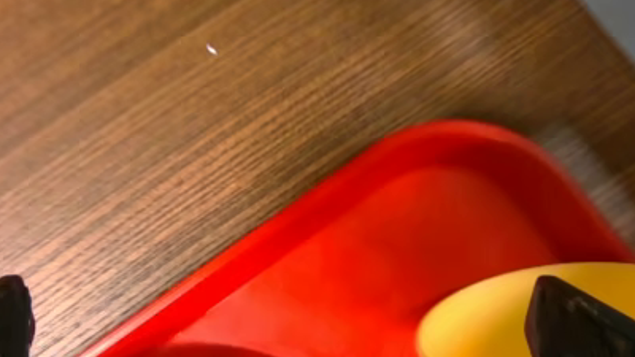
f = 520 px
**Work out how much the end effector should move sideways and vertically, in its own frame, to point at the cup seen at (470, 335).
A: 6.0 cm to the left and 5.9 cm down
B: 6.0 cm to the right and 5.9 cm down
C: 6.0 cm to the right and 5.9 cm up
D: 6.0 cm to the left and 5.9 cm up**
B

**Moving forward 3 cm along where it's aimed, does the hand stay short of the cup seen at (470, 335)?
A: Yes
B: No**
A

